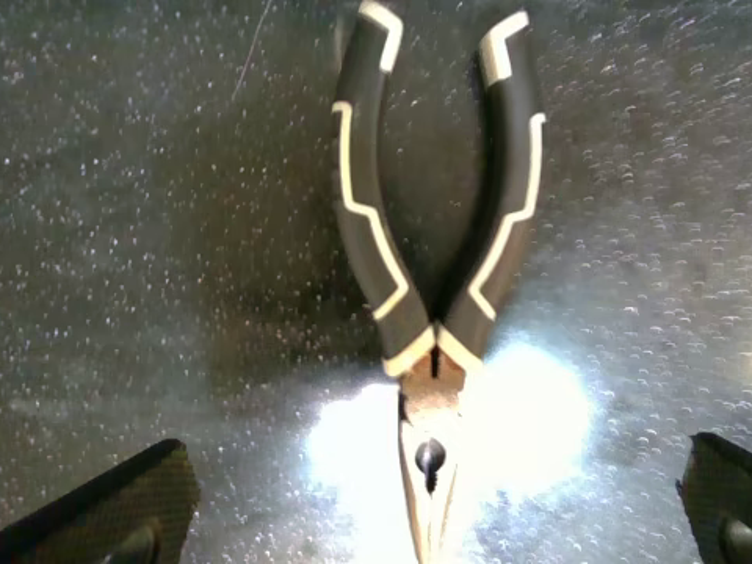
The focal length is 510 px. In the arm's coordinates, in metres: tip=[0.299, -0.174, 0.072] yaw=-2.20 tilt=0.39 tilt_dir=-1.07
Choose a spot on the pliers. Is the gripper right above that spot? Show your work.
Pliers: pixel (431, 350)
Going straight down, the gripper lands at: (404, 399)
Error right in the picture ≈ 0.008 m
Error up in the picture ≈ 0.013 m
Picture right, in the arm's axes = (cos(yaw), sin(yaw)) = (cos(-2.20), sin(-2.20)) = (-0.589, -0.808)
Picture up, in the arm's axes = (-sin(yaw), cos(yaw)) = (0.808, -0.589)
Move = error right × picture right + error up × picture up = 0.008 × (-0.589, -0.808) + 0.013 × (0.808, -0.589) = (0.006, -0.014) m
Target = tip + move = (0.299, -0.174) + (0.006, -0.014) = (0.305, -0.188) m
Length of the move = √(0.006² + (-0.014)²) = 0.015 m
Lined up (within 0.02 m)? 0.015 < 0.02, so yes
